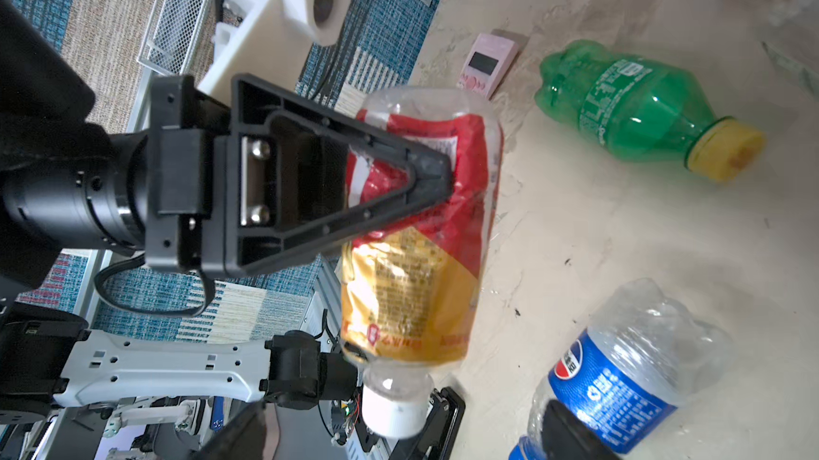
With pixel x growing to the right, is the gripper's x-coordinate larger or smaller than the yellow cap at (732, 143)'s in the camera image?
smaller
Someone who gets it wrong says the green bottle at (635, 102) is on which side of the gripper in the camera view, left or right?
left
